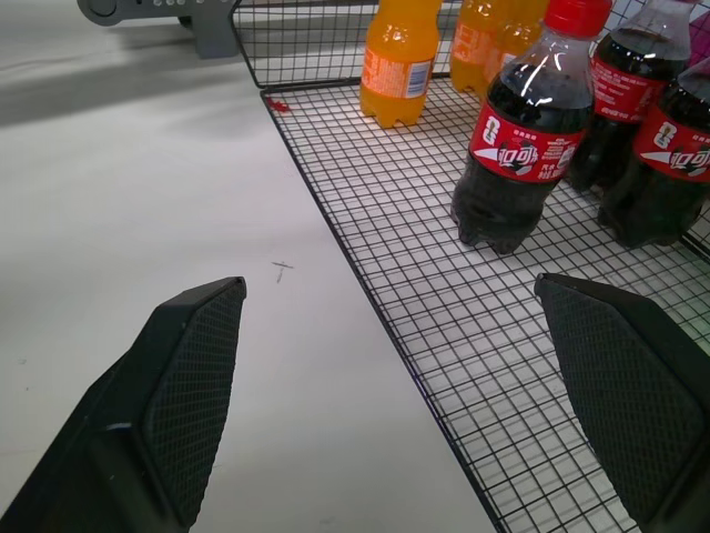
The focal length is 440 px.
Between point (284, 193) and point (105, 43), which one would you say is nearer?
point (284, 193)

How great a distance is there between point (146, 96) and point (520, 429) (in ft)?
1.337

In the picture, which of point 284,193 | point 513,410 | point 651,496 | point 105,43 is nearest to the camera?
point 651,496

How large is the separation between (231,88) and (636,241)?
380 millimetres

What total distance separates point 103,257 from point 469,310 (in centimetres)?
23.3

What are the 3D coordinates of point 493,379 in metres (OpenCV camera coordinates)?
(0.079, 0.065, 0.246)

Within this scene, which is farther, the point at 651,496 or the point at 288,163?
the point at 288,163

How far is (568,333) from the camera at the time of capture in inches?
3.52

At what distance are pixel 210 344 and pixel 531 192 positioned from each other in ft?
0.797

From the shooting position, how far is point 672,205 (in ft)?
0.981

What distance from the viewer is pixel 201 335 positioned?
75 millimetres

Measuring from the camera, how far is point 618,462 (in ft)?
0.242

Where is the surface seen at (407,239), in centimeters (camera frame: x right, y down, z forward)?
(4.0, -1.8, 31.4)

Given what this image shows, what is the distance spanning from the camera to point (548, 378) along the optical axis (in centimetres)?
24.9

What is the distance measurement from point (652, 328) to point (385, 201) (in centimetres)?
27.7

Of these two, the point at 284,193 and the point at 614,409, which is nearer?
the point at 614,409

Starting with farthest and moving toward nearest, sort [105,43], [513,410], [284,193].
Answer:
[105,43] → [284,193] → [513,410]

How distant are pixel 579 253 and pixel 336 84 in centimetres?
28.8

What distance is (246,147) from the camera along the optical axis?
0.366 metres

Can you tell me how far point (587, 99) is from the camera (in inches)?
9.38

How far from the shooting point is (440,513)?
0.637 ft

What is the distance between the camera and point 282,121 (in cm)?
39.7

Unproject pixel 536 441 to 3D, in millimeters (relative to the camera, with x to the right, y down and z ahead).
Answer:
(95, 92, 223)
